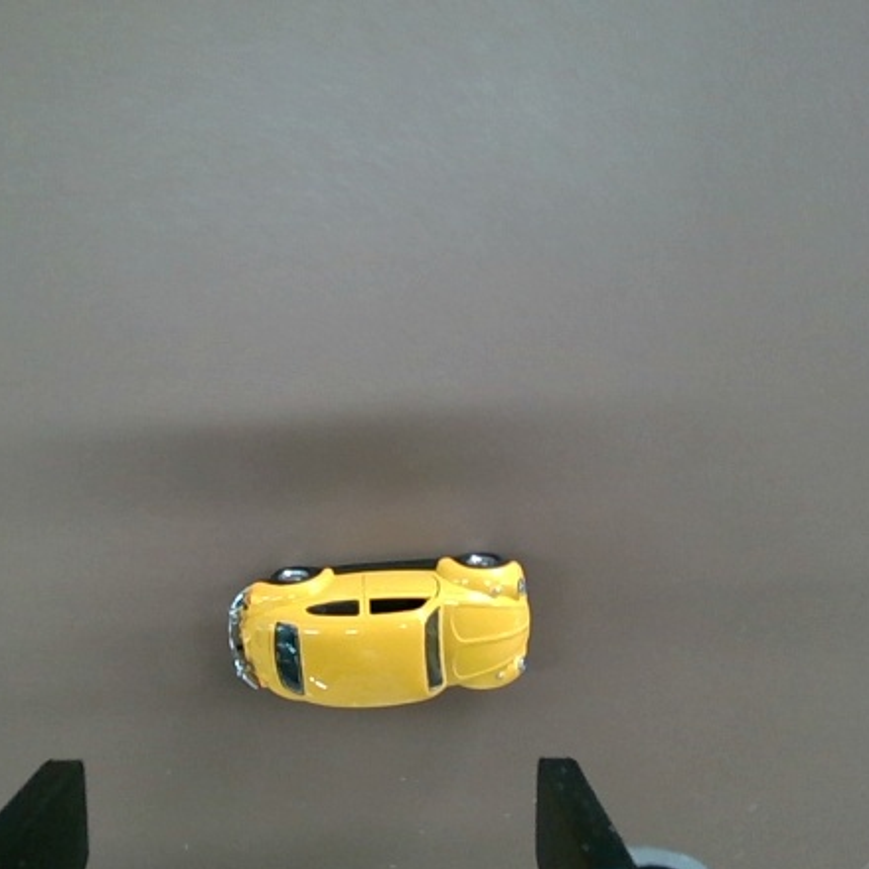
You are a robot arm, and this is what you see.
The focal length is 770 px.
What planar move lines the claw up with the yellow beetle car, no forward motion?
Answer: Right 1.0 cm / up 0.4 cm.
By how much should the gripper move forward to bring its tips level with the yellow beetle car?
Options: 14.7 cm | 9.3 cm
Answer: 9.3 cm
